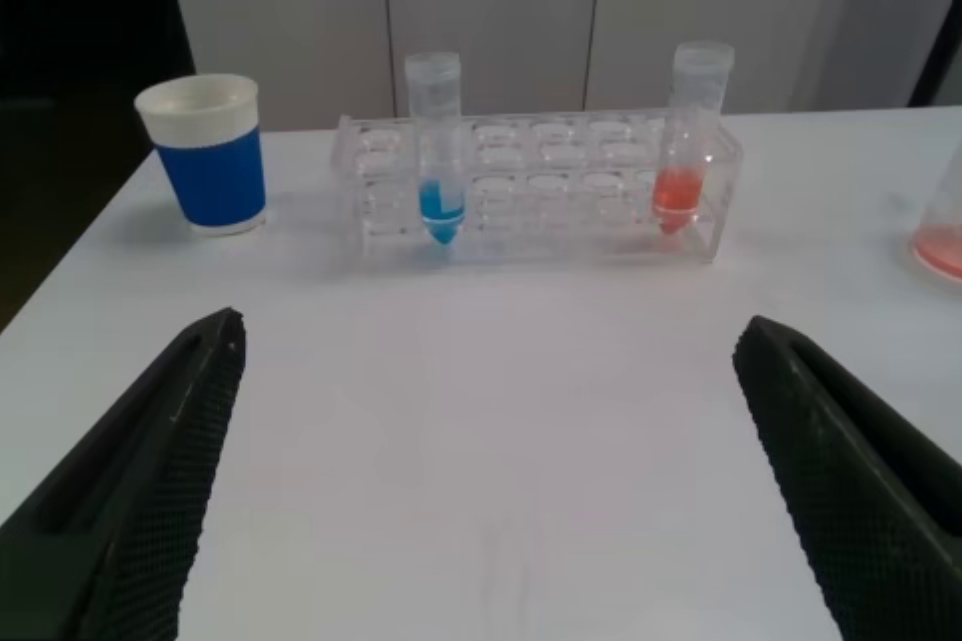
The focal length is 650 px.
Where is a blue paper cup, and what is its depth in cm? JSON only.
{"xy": [212, 118], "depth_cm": 40.3}
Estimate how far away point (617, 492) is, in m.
0.284
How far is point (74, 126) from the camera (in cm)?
264.9
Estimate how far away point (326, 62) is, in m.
1.221
